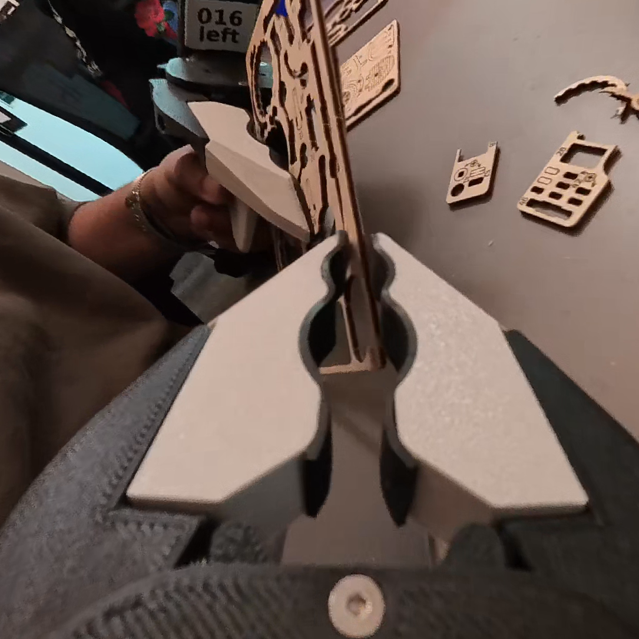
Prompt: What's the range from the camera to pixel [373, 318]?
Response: 0.140 meters.

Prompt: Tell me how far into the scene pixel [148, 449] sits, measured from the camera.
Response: 0.075 meters.

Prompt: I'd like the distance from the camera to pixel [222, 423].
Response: 0.078 meters.

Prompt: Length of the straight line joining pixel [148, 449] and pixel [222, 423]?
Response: 0.011 meters.

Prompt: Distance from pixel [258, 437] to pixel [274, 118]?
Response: 0.178 meters.

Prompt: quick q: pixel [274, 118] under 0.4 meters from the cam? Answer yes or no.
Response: Yes.

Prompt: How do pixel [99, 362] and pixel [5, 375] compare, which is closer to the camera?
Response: Pixel [5, 375].

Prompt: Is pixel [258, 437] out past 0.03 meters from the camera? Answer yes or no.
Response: Yes.

